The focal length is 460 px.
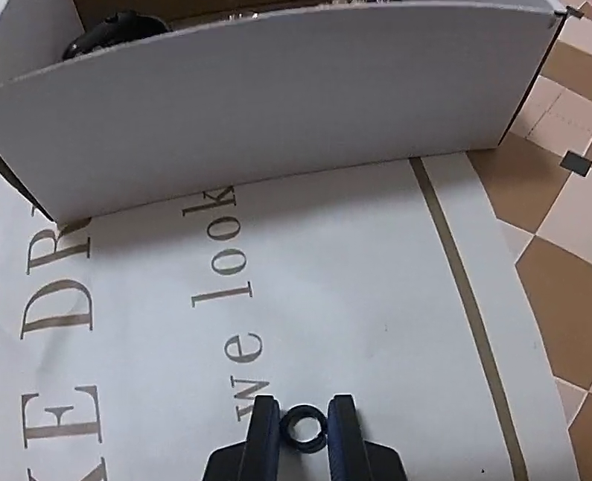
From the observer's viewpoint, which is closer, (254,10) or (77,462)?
(77,462)

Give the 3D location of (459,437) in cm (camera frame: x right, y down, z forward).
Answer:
(5.0, 5.8, 12.2)

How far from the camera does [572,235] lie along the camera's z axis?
155mm

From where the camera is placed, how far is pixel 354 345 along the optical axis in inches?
5.37

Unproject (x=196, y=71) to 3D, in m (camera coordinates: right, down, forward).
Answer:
(-0.026, -0.045, 0.113)

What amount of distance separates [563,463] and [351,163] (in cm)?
12.9

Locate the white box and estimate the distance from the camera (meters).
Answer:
(252, 104), 0.130 meters

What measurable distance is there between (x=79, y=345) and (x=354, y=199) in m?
0.107

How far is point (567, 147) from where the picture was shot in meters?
0.176

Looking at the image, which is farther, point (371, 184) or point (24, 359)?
point (371, 184)

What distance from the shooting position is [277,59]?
0.379ft

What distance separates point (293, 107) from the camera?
13.4 cm

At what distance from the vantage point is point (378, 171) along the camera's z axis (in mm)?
167

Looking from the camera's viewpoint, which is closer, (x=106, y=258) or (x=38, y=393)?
(x=38, y=393)

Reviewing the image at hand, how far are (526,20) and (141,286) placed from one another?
0.149 meters

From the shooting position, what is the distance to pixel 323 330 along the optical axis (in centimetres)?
13.9

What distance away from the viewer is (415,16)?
11.0 cm

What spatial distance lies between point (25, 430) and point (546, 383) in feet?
0.567
